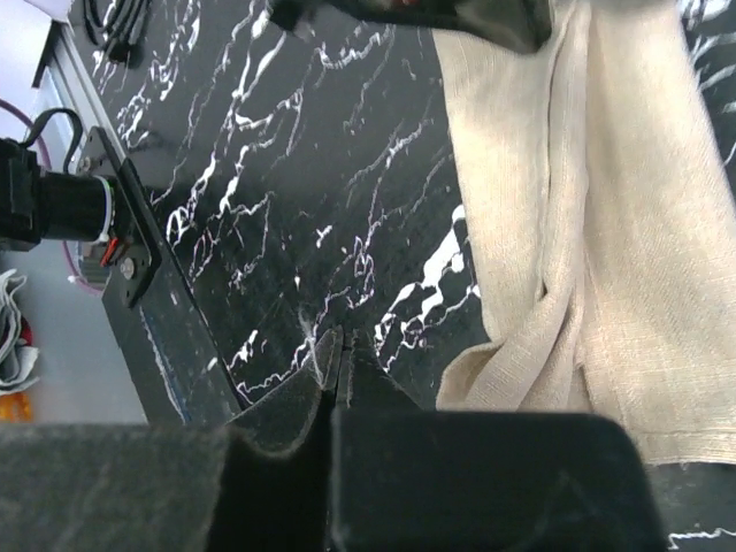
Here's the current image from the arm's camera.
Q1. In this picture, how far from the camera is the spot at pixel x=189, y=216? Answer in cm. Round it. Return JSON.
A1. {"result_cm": 39}

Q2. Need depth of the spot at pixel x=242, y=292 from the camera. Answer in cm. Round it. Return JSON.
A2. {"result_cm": 35}

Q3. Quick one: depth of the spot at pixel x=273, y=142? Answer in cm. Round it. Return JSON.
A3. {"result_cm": 33}

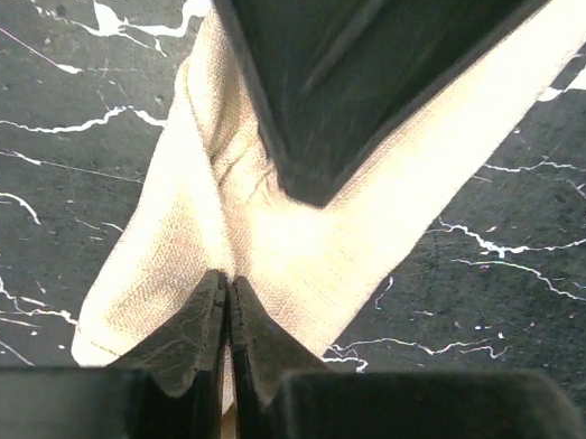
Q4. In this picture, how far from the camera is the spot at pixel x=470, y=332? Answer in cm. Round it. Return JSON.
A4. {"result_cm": 18}

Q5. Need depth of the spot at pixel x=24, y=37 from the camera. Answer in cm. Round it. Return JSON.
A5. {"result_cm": 14}

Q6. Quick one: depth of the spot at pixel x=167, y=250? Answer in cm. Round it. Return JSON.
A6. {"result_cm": 14}

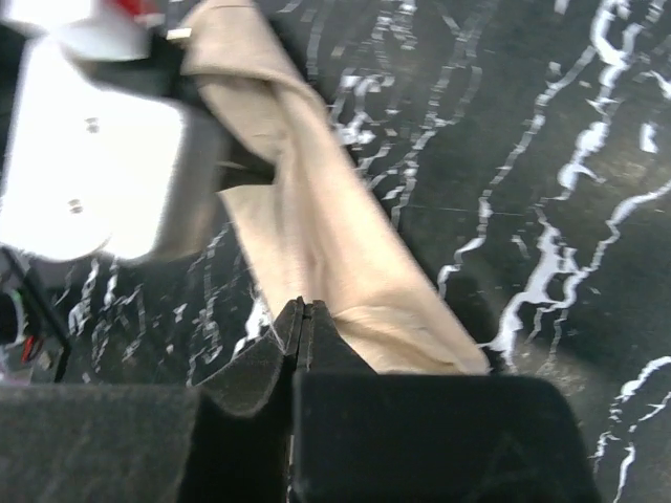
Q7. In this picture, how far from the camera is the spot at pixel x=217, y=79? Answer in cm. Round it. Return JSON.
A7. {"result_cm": 26}

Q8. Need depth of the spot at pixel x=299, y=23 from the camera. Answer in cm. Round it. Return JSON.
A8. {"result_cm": 27}

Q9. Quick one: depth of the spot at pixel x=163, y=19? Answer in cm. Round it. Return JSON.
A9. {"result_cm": 35}

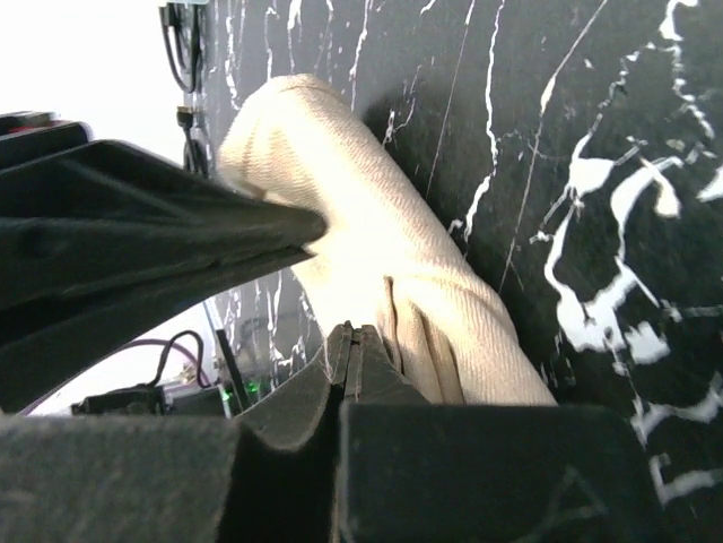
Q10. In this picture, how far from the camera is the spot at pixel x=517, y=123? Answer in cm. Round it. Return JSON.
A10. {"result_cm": 11}

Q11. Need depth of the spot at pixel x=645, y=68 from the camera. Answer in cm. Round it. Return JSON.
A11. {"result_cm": 8}

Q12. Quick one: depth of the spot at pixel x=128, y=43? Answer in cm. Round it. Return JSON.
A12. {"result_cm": 54}

